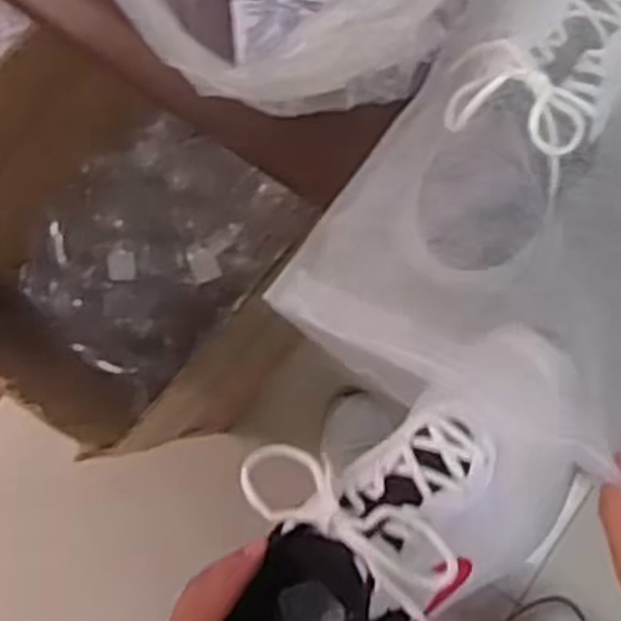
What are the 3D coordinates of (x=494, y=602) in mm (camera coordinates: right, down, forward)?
(291, 458, 1453)

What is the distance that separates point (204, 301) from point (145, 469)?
1.513 ft

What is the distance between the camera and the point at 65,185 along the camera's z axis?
109.6 centimetres

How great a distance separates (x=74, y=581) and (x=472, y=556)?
3.889ft

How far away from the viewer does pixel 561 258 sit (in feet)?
1.66

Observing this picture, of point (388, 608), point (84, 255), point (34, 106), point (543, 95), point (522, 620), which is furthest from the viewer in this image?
point (522, 620)

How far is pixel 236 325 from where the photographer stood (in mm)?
1002

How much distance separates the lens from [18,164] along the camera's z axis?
1.02 metres

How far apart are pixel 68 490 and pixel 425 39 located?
1120 millimetres

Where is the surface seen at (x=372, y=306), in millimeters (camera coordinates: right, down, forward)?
(36, -3, 533)

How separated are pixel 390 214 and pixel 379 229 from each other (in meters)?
0.01

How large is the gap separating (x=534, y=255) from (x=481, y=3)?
0.20m

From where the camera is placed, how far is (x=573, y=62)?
1.710 feet

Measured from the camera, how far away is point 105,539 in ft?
5.06

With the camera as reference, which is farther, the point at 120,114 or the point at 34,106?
the point at 120,114

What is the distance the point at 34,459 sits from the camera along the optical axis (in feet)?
4.91

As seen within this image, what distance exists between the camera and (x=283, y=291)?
0.58 m

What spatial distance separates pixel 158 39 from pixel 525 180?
227 millimetres

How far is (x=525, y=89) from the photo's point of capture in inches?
20.03

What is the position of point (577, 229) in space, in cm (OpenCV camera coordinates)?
(15.0, -4.6, 51.0)

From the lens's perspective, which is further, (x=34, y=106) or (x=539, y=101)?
(x=34, y=106)

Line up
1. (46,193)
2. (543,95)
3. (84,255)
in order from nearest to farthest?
(543,95) < (46,193) < (84,255)

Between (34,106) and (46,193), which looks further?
(46,193)
